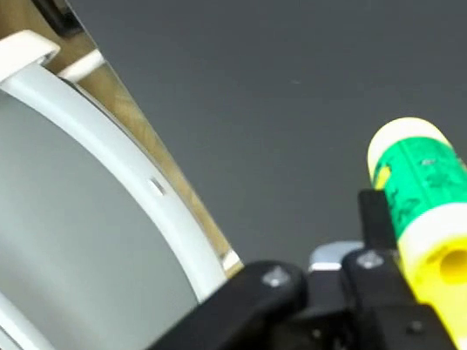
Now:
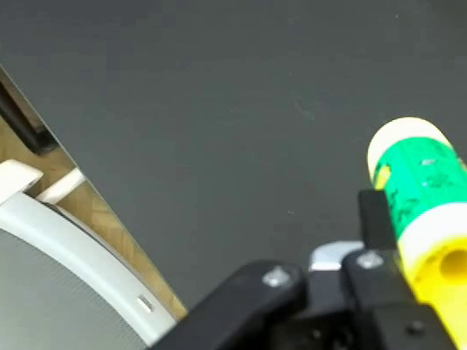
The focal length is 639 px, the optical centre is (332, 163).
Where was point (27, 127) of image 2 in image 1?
[52, 7]
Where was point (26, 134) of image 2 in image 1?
[50, 14]
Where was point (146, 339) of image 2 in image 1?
[157, 222]
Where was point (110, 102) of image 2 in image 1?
out of view
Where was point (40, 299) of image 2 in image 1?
[53, 170]
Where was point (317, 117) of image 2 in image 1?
out of view
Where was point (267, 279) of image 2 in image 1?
on the gripper
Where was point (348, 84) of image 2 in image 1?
out of view
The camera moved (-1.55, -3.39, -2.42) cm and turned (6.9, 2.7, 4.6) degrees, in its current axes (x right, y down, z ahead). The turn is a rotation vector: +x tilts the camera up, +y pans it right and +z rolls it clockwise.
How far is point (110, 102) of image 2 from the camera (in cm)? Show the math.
Match in image 1: out of view, so can't triangulate
Depth by eye ≈ 44.6 cm
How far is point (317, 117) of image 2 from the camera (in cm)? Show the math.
Match in image 1: out of view, so can't triangulate
Depth by eye ≈ 43.0 cm
